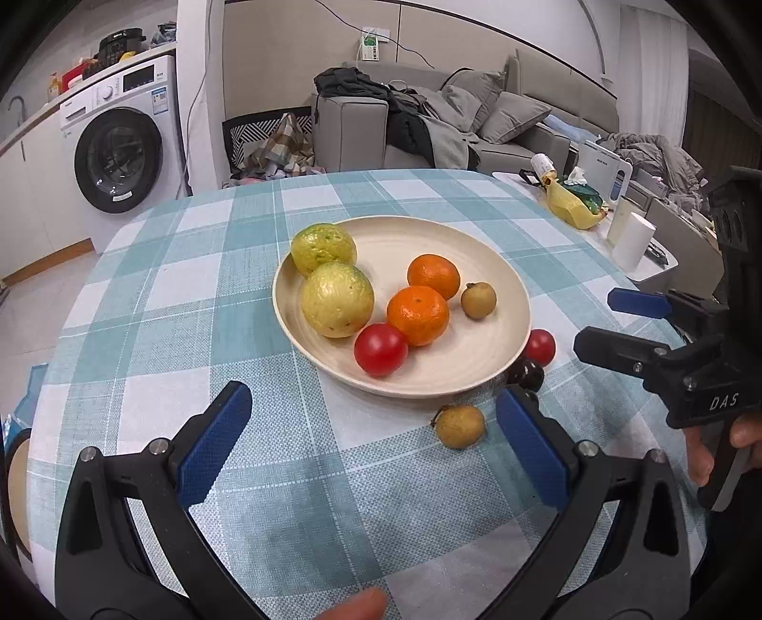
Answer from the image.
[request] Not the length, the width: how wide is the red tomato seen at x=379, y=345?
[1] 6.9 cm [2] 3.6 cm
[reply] [2] 3.6 cm
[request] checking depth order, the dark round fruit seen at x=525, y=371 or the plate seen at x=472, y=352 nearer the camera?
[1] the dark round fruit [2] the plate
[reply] [1] the dark round fruit
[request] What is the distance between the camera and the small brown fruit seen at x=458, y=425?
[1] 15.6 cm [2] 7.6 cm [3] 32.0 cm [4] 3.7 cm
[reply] [1] 15.6 cm
